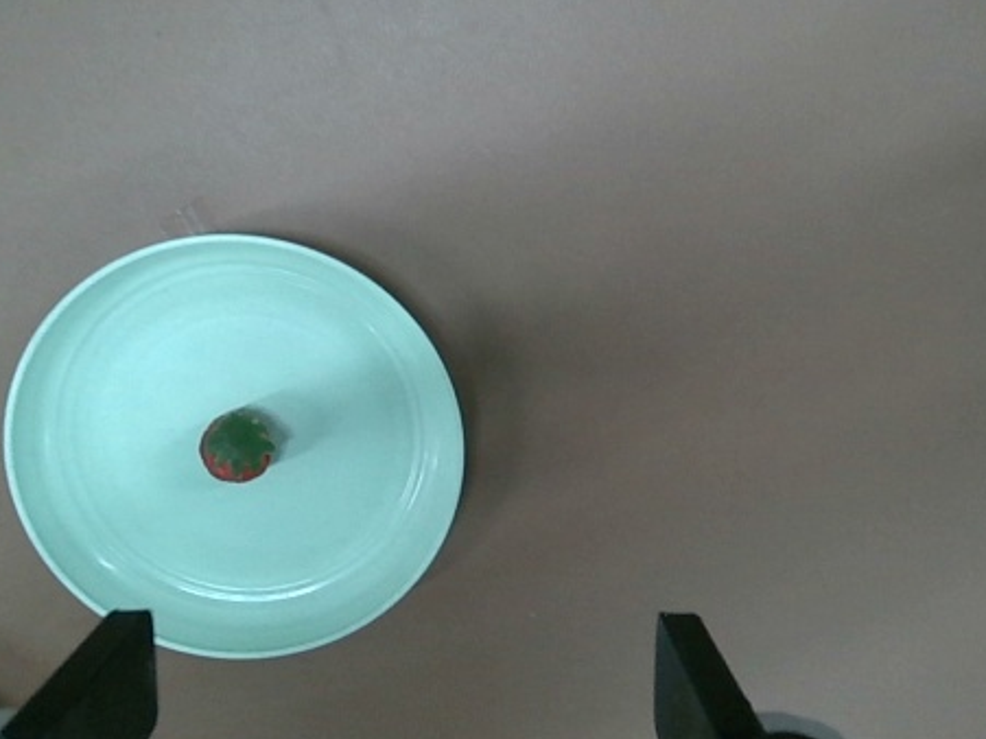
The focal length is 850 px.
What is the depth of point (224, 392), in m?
0.383
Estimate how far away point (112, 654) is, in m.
0.132
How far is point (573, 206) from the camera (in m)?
0.380
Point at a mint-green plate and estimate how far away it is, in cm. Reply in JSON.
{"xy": [195, 329], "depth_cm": 37.6}
